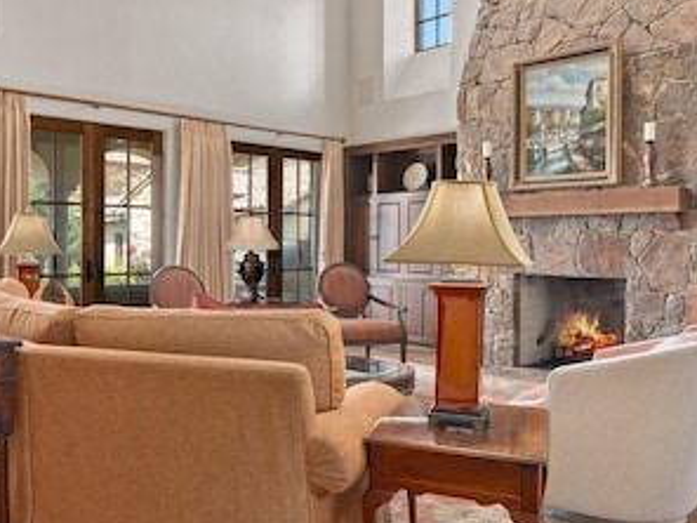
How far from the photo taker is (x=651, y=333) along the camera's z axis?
6.63 m

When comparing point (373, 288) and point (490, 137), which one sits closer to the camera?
point (490, 137)

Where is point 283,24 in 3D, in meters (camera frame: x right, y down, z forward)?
(-0.79, -2.76, 8.55)

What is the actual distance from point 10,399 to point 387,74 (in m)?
7.37

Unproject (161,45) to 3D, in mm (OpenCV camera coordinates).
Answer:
(-1900, -2171, 7219)

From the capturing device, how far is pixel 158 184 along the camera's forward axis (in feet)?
24.1

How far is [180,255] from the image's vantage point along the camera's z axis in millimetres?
7324

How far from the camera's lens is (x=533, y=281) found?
301 inches

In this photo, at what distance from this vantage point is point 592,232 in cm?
693

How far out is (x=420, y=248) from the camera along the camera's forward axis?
2346mm

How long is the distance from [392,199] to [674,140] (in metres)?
3.19

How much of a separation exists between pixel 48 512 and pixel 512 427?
158 cm

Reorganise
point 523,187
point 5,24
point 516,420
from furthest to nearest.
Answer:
point 523,187, point 5,24, point 516,420

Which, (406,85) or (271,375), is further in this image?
(406,85)

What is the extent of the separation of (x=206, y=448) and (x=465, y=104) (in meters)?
6.21

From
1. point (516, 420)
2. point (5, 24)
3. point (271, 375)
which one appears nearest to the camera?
point (271, 375)

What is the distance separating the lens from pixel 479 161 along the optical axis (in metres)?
7.67

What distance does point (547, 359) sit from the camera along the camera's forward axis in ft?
25.7

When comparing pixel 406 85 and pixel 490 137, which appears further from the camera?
pixel 406 85

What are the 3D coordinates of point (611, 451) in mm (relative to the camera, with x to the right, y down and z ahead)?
(1066, 786, 3238)

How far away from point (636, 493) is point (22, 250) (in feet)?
13.9

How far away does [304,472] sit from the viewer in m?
2.15

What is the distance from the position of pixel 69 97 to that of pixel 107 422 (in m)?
4.95
